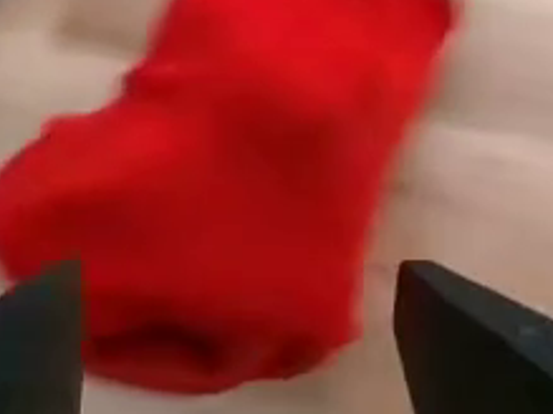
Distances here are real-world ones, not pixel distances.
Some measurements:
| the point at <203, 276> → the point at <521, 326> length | 10.4 cm |
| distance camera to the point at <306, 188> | 18.9 cm |
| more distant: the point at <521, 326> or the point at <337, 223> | The point at <337, 223> |
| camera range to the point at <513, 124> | 23.1 cm |
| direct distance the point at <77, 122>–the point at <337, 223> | 6.6 cm |
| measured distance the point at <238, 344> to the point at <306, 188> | 3.9 cm |
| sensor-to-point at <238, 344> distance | 19.2 cm |
